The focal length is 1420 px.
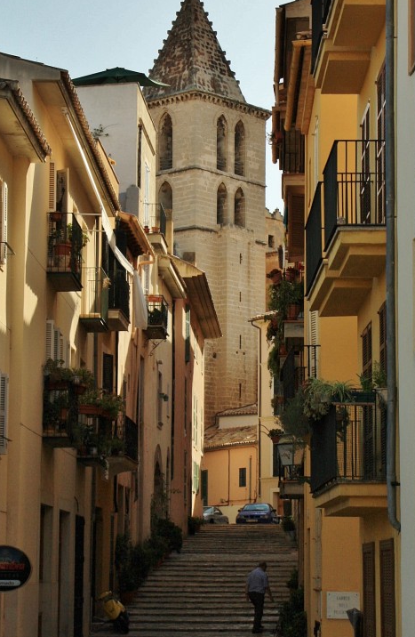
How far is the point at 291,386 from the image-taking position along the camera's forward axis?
23.5 meters

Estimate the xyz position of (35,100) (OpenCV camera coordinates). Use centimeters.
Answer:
(-268, -340, 2223)

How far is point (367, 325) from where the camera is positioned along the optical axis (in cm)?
1755

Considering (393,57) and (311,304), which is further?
(311,304)

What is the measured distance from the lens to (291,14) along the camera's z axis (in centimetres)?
2671

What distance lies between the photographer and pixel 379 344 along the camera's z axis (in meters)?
16.3

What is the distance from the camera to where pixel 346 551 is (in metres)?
20.2

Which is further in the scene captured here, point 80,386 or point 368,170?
point 80,386

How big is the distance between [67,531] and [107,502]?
636 centimetres

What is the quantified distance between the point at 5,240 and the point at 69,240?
360 cm

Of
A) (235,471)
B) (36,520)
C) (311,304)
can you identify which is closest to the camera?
(311,304)

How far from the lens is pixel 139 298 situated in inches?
1288

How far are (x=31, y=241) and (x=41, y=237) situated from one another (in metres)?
0.93

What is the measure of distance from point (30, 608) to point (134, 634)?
8392 mm

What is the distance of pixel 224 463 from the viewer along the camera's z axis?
7510 cm

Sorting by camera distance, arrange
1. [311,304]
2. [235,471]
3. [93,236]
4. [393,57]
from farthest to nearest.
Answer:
[235,471] → [93,236] → [311,304] → [393,57]

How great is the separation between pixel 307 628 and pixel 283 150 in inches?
401

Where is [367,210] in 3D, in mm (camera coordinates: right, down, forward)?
(1837, -1240, 16318)

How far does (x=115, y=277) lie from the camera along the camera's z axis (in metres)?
30.1

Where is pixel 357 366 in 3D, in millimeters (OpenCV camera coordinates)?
(2171, 687, 20531)

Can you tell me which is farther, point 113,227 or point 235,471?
point 235,471

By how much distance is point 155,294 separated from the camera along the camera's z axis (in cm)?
4147

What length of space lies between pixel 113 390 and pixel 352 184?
661 inches
